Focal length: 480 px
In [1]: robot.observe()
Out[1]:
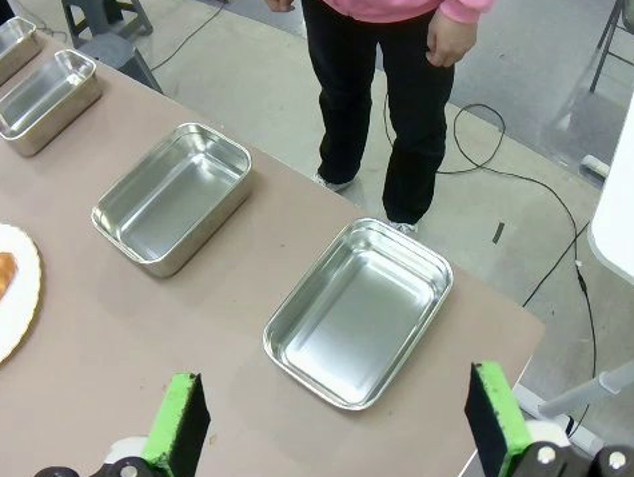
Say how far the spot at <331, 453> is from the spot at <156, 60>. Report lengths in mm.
Roughly 2173 mm.
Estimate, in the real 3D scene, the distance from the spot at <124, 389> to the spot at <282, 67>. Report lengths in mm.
Close to 1846 mm.
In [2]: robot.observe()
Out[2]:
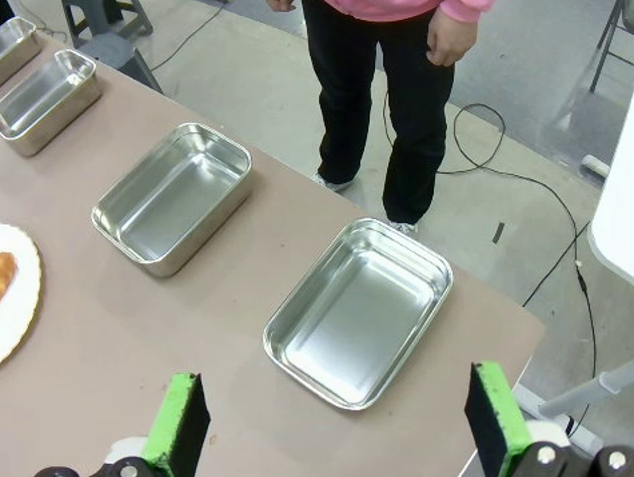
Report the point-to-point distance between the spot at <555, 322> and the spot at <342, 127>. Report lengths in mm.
Roughly 918 mm.
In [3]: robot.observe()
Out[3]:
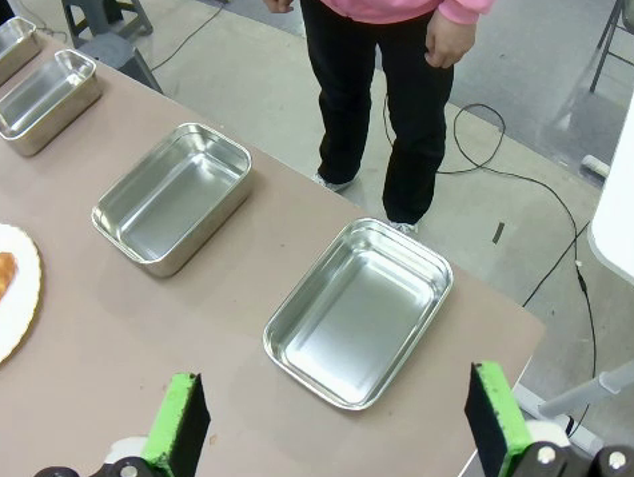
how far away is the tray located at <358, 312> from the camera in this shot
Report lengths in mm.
Approximately 520 mm.
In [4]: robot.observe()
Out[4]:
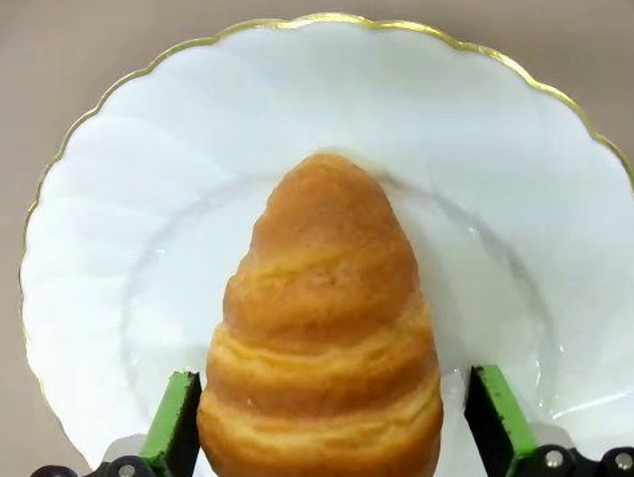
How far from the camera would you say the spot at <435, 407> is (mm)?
Its depth is about 113 mm.
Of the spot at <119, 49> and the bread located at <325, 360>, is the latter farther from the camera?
no
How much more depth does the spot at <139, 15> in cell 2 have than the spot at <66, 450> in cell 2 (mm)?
Depth difference is 1689 mm.
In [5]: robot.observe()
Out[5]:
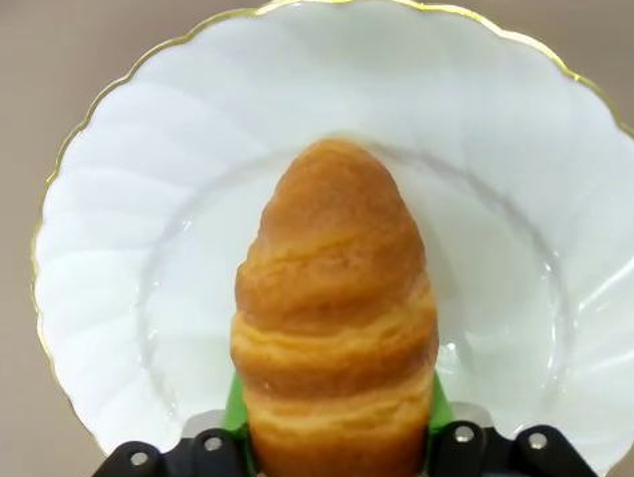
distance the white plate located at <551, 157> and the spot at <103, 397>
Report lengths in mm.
It comes to 169 mm.
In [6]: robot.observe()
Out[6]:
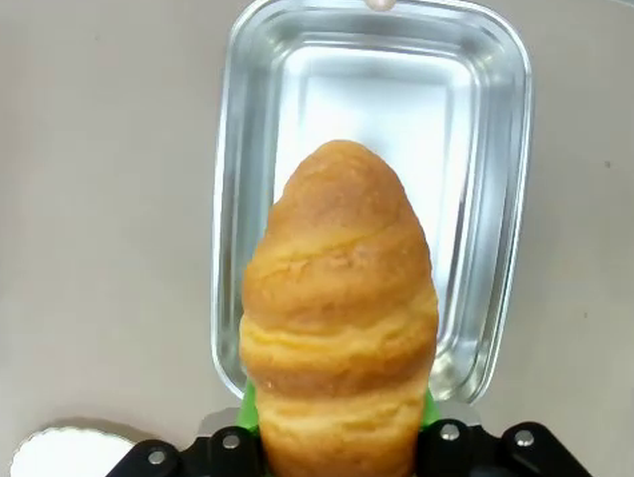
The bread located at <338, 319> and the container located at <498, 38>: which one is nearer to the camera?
The bread is closest.
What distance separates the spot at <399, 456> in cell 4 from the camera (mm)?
It's roughly 106 mm from the lens.
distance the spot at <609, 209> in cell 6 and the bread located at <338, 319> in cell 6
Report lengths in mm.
They're about 215 mm apart.
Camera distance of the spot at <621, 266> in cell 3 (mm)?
534 mm.
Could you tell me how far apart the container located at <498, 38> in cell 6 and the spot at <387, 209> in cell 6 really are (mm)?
Just about 127 mm.
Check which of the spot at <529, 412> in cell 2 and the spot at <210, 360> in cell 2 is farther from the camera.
The spot at <529, 412> in cell 2 is further.
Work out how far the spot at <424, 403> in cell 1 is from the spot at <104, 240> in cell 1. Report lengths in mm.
Looks like 430 mm.
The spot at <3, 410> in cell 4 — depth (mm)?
Close to 201 mm.
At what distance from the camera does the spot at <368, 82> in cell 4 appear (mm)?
The depth is 107 mm.
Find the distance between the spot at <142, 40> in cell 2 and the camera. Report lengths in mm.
Its depth is about 2242 mm.
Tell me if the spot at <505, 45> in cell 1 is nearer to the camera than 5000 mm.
yes
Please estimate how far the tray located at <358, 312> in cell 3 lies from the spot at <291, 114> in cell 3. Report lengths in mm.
My estimate is 1524 mm.
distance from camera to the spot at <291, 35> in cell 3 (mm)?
It's about 2189 mm away.
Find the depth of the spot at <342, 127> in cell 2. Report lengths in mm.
The spot at <342, 127> in cell 2 sits about 1383 mm away.
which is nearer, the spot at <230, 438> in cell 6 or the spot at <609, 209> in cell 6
The spot at <230, 438> in cell 6 is closer.
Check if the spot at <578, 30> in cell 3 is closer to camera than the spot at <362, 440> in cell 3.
no
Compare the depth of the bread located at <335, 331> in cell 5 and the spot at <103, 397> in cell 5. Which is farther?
The spot at <103, 397> in cell 5, it's more distant.
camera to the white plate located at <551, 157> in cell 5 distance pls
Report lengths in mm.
Looks like 107 mm.
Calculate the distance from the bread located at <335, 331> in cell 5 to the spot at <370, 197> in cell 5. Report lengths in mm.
approx 29 mm
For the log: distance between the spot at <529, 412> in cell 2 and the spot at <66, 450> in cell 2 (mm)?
Somewhere around 1194 mm.
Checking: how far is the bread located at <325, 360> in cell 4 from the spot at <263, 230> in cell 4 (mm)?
Around 33 mm, point to point.
